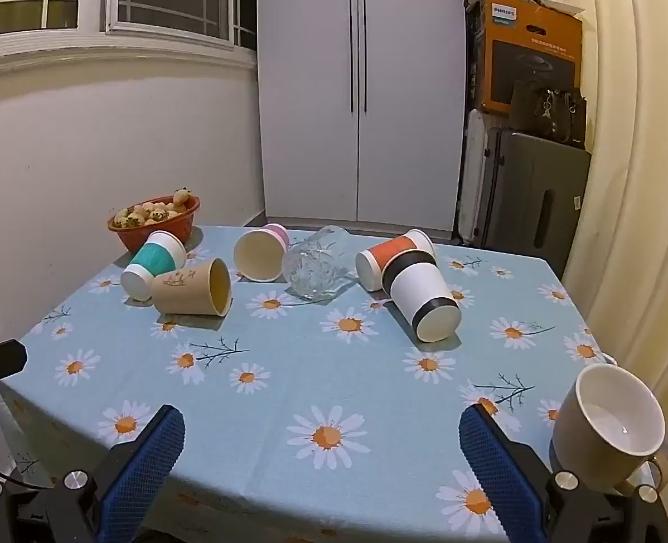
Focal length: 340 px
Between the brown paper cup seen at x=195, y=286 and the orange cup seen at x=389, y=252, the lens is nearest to the brown paper cup.
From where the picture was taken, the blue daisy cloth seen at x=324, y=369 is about 12.9 inches away.
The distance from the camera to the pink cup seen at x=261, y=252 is 18.4 inches.
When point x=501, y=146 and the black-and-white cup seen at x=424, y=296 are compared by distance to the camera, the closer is the black-and-white cup seen at x=424, y=296.
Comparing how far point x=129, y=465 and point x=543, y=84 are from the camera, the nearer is point x=129, y=465.
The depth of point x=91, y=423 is 9.6 inches.
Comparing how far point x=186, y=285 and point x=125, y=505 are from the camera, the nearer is point x=125, y=505.
